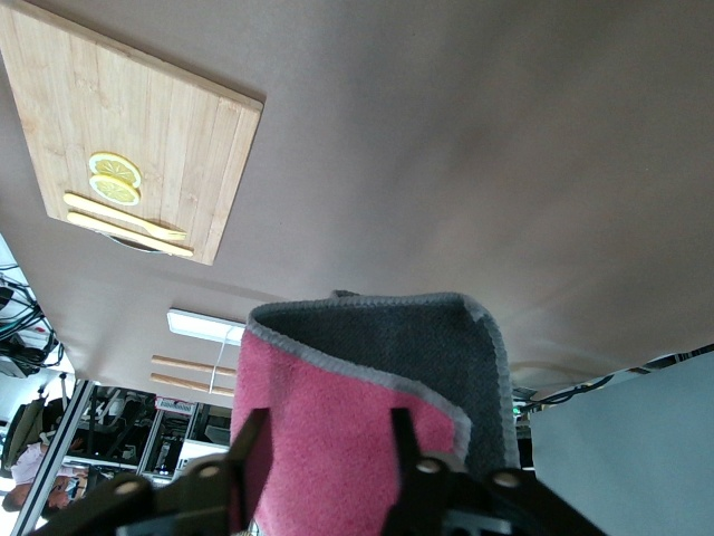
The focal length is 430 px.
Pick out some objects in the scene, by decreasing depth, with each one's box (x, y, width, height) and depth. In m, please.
- wooden stick: [151, 373, 83, 23], 1.229 m
- wooden stick: [152, 355, 83, 21], 1.126 m
- wooden knife: [67, 211, 126, 46], 0.609 m
- wooden fork: [64, 192, 122, 49], 0.571 m
- lemon slice: [89, 174, 52, 31], 0.543 m
- lemon slice: [88, 152, 54, 36], 0.508 m
- wooden cutting board: [0, 0, 262, 265], 0.430 m

